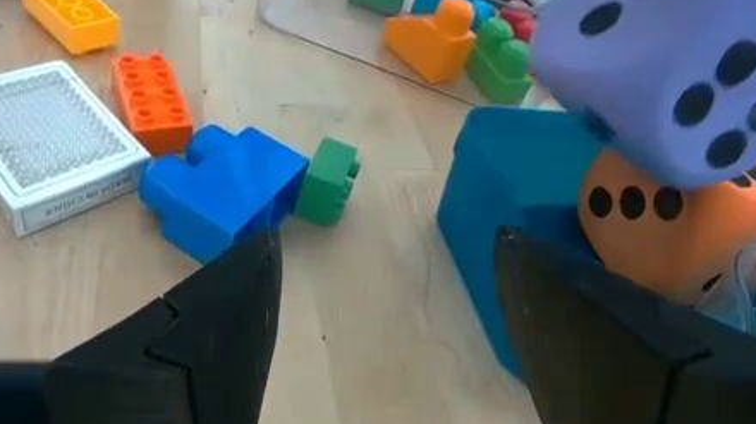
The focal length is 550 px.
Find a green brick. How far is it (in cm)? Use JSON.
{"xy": [335, 165], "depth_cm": 27.8}
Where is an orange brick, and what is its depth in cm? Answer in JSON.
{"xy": [155, 115], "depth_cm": 29.2}
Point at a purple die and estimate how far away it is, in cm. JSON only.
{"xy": [695, 57], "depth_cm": 18.3}
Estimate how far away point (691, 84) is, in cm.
18.6
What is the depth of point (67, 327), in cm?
21.7
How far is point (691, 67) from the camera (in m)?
0.184
